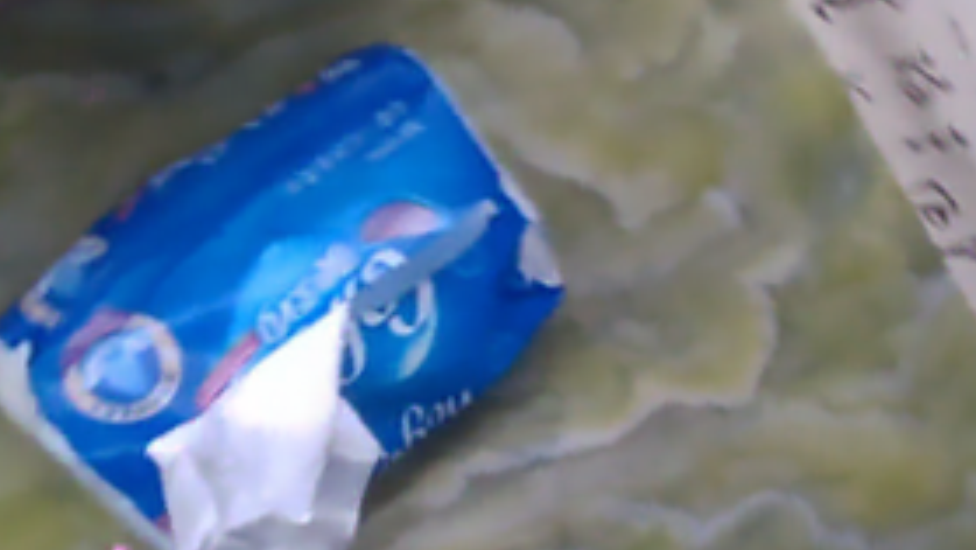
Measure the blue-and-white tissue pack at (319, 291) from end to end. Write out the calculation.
True span: about 14.2 cm
Endpoints: (107, 498), (478, 137)
Span in the image = sqrt((478 - 107)^2 + (498 - 137)^2) = 518 px
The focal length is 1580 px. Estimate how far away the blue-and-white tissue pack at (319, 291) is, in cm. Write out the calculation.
Depth = focal length * true span / span in the image = 1580 * 14.2 / 518 = 43.3 cm
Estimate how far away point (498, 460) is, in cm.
51.9
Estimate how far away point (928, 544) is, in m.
0.594
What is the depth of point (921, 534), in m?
0.592
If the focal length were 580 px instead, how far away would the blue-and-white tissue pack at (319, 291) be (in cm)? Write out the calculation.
Depth = focal length * true span / span in the image = 580 * 14.2 / 518 = 15.9 cm
